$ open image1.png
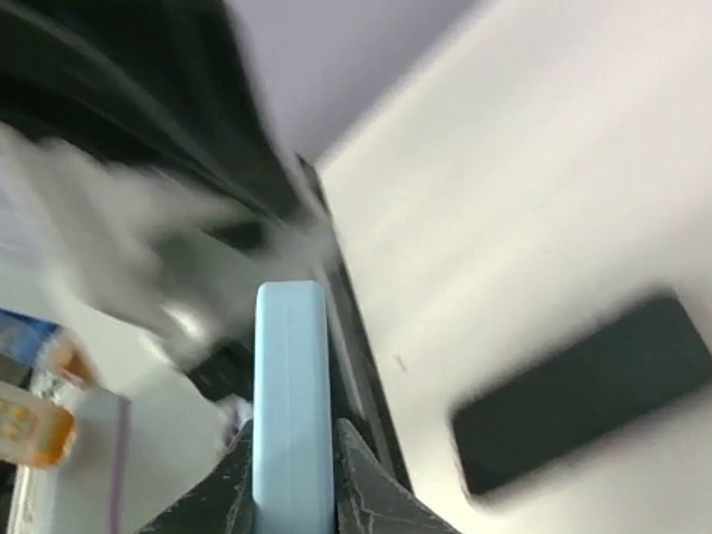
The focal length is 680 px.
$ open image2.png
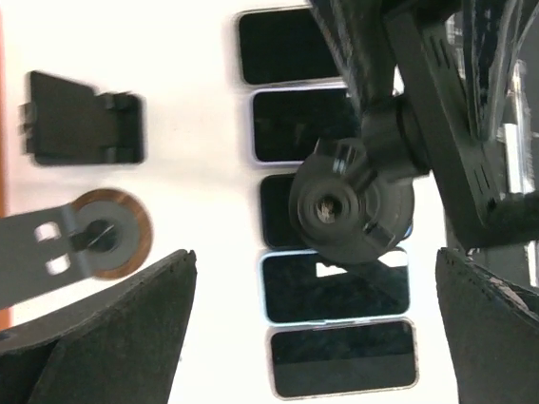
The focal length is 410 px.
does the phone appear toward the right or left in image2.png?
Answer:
right
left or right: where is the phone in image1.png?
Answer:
right
